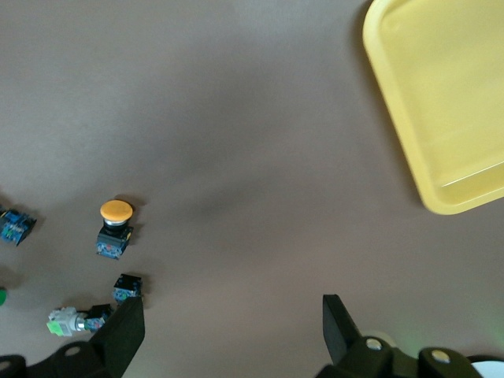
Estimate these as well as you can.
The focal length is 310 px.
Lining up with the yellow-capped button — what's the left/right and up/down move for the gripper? That's 16.4 cm to the left and 0.7 cm up.
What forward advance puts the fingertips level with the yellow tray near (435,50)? Something like 16.2 cm.
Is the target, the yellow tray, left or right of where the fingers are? The answer is right.
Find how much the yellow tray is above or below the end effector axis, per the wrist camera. 18.3 cm up relative to the gripper axis.
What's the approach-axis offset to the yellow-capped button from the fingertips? Around 23.0 cm forward.
